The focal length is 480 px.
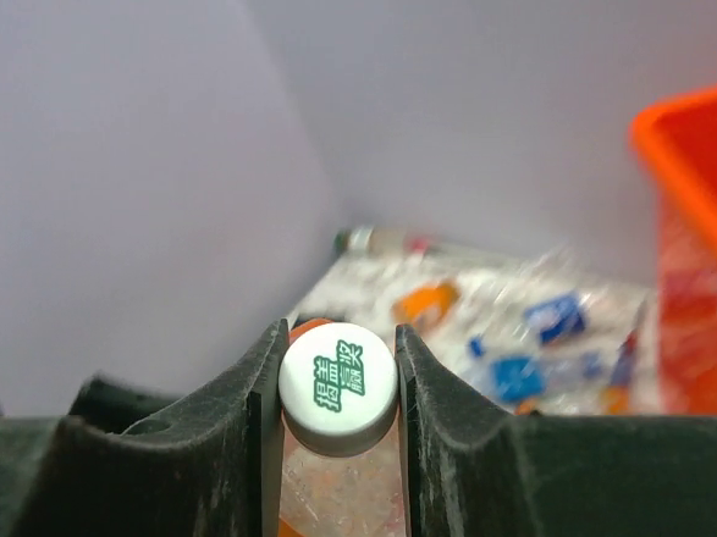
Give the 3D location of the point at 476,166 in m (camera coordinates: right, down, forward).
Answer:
(0.194, -0.166, 0.778)

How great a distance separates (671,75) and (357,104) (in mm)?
484

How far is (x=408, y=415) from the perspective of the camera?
0.109m

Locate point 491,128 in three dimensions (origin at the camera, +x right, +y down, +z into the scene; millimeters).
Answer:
(200, -210, 714)

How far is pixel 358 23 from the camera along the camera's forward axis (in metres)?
0.730

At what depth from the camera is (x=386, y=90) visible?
0.785 meters

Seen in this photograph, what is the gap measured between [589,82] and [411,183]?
378 mm

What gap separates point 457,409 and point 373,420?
0.034 m

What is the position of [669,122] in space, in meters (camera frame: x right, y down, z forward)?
(0.273, -0.128, 0.410)

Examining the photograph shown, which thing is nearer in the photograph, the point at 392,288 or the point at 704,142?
the point at 704,142

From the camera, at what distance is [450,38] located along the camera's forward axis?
657 millimetres

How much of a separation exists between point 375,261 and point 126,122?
1.705 ft

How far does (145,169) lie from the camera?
0.753 meters

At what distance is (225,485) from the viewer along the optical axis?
7.4 cm

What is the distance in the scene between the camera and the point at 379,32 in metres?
0.717

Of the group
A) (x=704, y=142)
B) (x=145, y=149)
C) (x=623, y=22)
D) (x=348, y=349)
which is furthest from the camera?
(x=145, y=149)

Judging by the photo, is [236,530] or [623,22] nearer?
[236,530]

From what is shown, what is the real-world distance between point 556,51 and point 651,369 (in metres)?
0.432

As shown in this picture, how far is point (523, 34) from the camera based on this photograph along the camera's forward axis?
0.593 metres

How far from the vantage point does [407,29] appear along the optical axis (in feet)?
2.257

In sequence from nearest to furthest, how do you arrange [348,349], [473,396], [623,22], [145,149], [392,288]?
[473,396], [348,349], [623,22], [145,149], [392,288]

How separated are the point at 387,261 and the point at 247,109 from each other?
398 mm

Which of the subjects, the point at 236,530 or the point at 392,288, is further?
the point at 392,288
